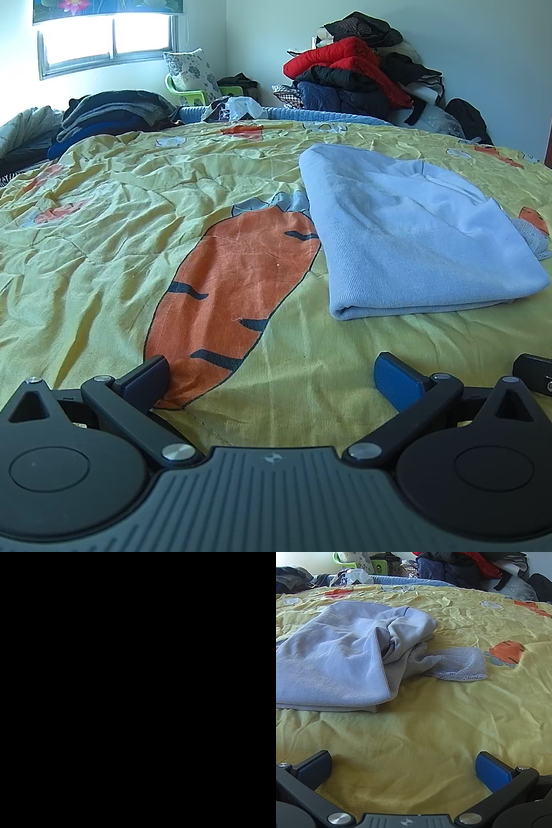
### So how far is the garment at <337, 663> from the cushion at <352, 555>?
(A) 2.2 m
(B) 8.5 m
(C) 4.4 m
A

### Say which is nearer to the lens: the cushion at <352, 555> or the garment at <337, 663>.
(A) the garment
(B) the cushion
A

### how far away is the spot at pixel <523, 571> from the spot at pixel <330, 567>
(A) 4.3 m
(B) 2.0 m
B

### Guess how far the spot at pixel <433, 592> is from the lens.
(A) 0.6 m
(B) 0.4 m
A

